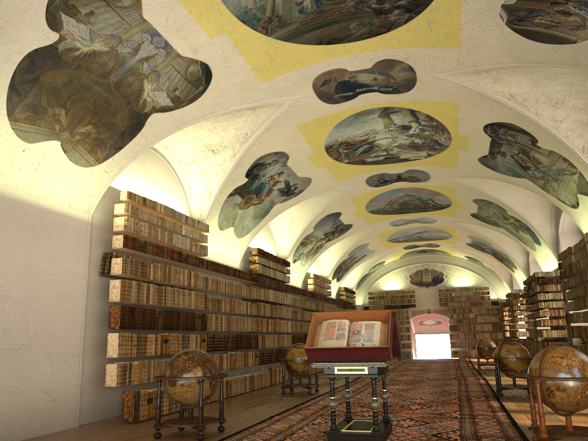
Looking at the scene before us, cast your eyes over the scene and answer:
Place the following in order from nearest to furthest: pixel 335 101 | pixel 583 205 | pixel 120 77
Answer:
pixel 120 77, pixel 335 101, pixel 583 205

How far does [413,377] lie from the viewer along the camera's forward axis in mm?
19389

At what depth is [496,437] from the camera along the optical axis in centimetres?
779

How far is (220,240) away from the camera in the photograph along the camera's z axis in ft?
53.3

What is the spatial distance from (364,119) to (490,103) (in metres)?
3.38

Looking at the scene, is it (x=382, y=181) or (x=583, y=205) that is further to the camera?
(x=382, y=181)

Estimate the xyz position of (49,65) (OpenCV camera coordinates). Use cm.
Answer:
(-394, -267, 822)

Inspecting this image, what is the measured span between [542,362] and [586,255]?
6.45 meters

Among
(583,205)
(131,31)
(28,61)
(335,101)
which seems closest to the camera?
(28,61)

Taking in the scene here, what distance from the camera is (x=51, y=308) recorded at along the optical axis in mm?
9388

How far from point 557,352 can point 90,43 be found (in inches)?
338

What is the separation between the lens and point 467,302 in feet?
119

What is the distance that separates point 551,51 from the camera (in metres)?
9.17

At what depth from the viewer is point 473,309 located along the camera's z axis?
36.2 m

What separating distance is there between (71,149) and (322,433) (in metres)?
6.85

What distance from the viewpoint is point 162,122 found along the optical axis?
1096 centimetres

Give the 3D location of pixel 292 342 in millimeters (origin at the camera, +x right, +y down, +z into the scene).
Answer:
(-60, 4693, 21365)

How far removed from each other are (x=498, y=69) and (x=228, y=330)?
33.2 ft

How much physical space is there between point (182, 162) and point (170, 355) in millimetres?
5230

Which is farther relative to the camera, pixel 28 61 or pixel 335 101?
pixel 335 101

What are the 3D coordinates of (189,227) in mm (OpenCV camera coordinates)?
(-2859, -82, 13889)

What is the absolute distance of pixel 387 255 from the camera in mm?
35340

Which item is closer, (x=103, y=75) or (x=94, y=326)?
(x=103, y=75)
